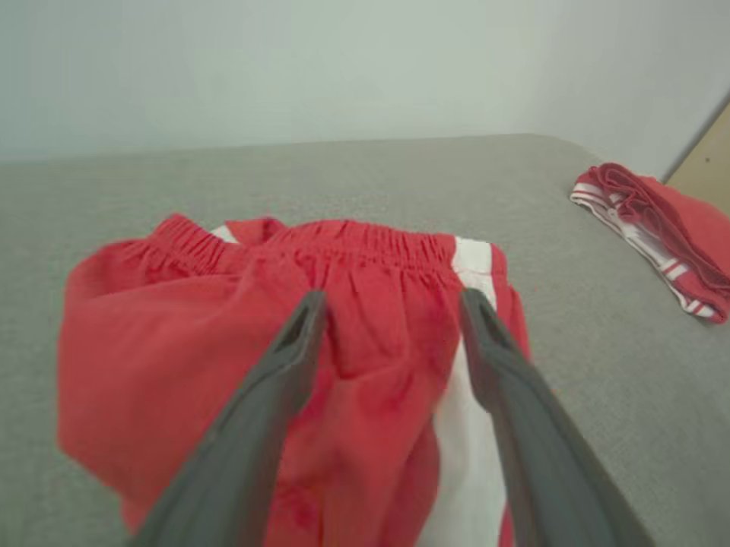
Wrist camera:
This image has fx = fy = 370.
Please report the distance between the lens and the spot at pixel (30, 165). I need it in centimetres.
25.0 centimetres
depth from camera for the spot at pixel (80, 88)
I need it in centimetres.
39.6 centimetres
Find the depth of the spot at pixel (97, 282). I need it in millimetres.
150 millimetres
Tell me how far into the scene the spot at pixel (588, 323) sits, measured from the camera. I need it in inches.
9.4 inches
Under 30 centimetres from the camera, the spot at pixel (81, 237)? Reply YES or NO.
YES
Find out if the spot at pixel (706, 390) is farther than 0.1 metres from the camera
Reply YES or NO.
YES
